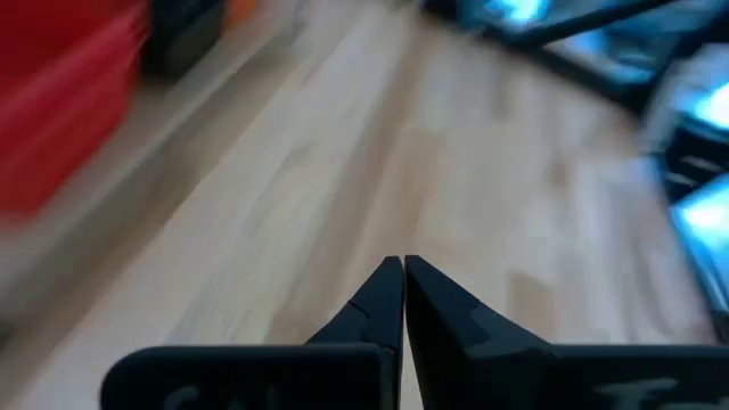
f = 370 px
Question: How far off is pixel 358,238 from pixel 427,183 in metres?
Answer: 0.103

Question: Can you tell me which is farther away, pixel 477,71 or pixel 358,238?
Answer: pixel 477,71

Question: How much distance separates the camera from pixel 278,294 in metres?
Answer: 0.246

Question: Pixel 238,109 or pixel 671,108: which one is nearer the camera?
Answer: pixel 238,109

Question: How far is pixel 677,139 from me, looking through this camera in metres?
Answer: 0.653

Question: What's the camera's distance to pixel 427,183 in metres?
Answer: 0.357

Question: Based on this photo, what's the distance between pixel 677,139 and pixel 671,108 in metres?
Answer: 0.095

